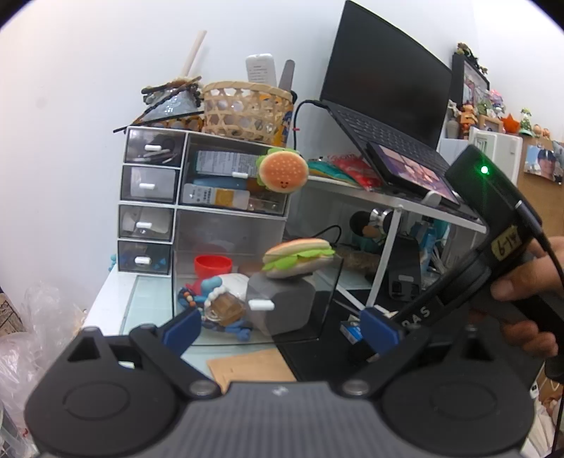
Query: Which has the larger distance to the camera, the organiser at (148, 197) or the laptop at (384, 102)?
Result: The laptop
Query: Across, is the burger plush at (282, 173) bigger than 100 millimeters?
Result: No
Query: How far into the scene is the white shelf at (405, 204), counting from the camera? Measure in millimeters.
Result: About 282 millimeters
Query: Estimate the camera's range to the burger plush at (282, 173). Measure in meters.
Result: About 0.296 meters
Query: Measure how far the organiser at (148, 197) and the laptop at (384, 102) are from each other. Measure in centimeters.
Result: About 46.6 centimeters
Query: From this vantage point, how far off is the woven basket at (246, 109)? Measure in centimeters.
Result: About 27.1 centimeters
